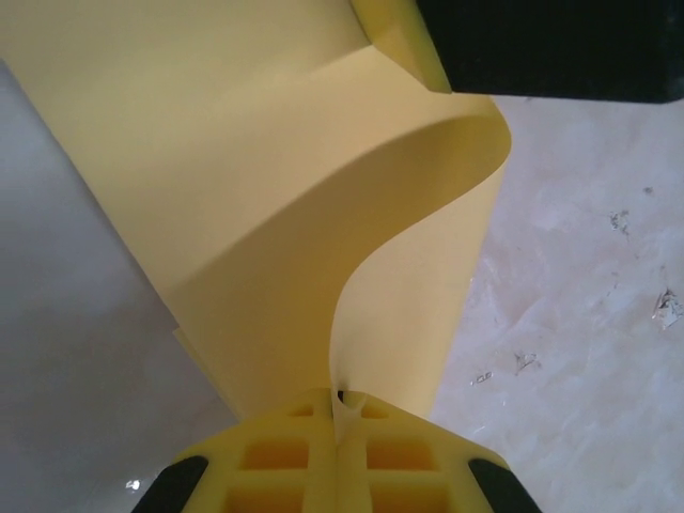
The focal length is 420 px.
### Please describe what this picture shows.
A yellow gripper pinches the curled edge of yellow paper lying on a pale, glossy surface, with a black and yellow object at the upper right.

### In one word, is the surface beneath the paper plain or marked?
Marked

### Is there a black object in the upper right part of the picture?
Yes, there is.

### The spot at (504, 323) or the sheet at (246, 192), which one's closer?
The sheet at (246, 192)

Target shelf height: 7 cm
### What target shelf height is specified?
7 cm

